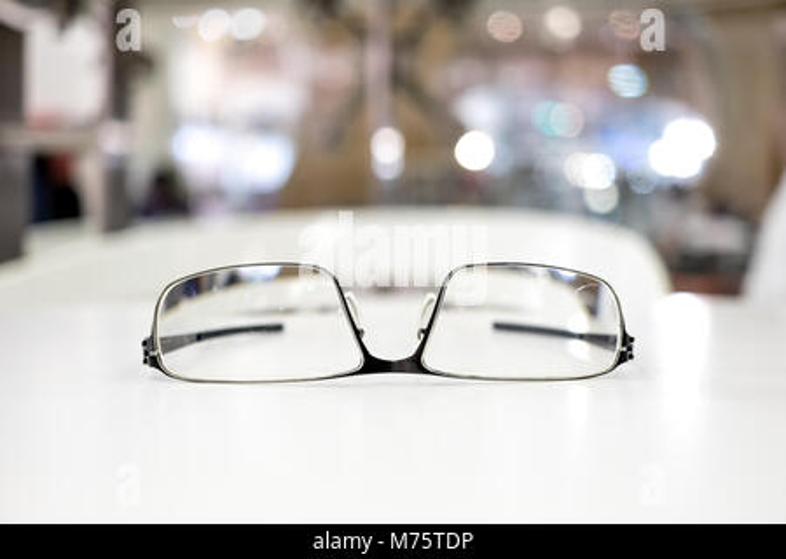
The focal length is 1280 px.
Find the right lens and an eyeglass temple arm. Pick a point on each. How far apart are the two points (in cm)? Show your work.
Right lens: pixel (255, 325), depth ~ 41.0 cm
Eyeglass temple arm: pixel (205, 336), depth ~ 38.7 cm
Offset in the image plane ~ 1.3 cm
Depth offset = 41.0 - 38.7 = 2.3 cm
Distance = sqrt(offset in the image plane**2 + depth offset**2) = sqrt(1.3**2 + 2.3**2) = 2.6 cm
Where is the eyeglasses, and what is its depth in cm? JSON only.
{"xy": [332, 329], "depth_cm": 40.6}
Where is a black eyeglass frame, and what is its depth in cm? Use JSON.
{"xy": [358, 332], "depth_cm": 35.6}
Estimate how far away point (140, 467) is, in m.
0.28
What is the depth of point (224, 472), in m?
0.28
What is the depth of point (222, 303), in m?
0.39
